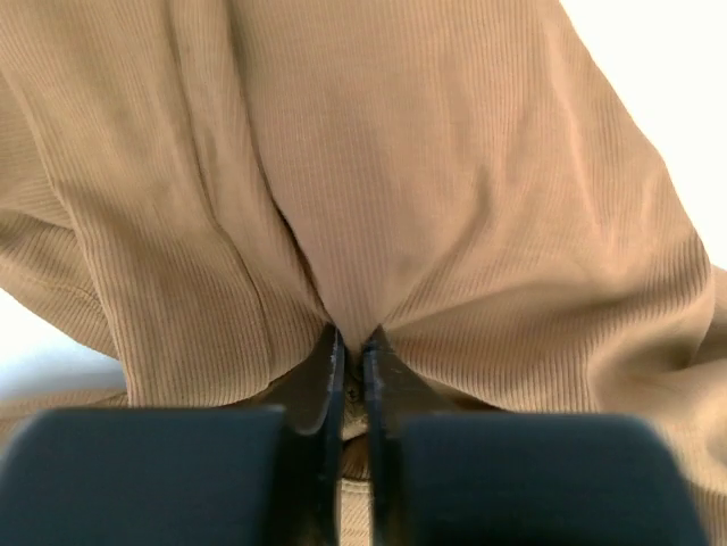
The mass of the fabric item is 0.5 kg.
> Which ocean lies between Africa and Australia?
The Indian Ocean lies between Africa and Australia.
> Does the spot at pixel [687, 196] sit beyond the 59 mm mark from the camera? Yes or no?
yes
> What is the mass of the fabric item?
The fabric item has a mass of 0.5 kg.
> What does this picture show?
A close-up from a gripper camera shows two dark gripper fingers at a bunched piece of tan ribbed fabric over a white surface.
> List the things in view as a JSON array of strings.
["tan ribbed fabric", "dark gripper fingers", "white surface"]
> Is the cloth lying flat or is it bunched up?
It is bunched up, with folds gathering toward the gripper's fingertips.
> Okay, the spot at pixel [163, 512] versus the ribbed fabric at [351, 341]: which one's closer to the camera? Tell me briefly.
Should be the spot at pixel [163, 512].
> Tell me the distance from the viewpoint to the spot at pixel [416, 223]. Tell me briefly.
Close to 121 mm.
